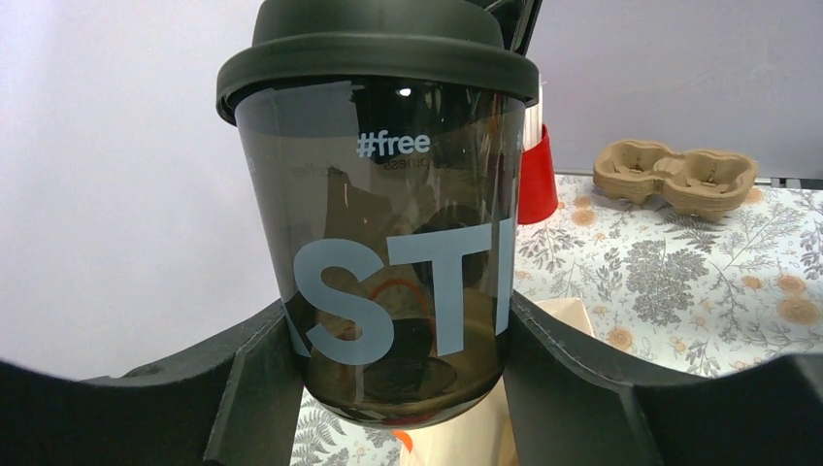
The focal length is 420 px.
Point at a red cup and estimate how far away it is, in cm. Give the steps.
Location: (539, 188)
Opposite edges: (536, 221), (543, 125)
Apparent size = √((543 − 536)² + (221 − 125)²) = 96 px
Actual size ≈ 16.8 cm
Distance from the camera = focal length × actual size ÷ apparent size = 420 × 16.8 ÷ 96 = 73.5 cm
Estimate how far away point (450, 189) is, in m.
0.092
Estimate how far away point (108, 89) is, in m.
0.452
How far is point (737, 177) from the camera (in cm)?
60.2
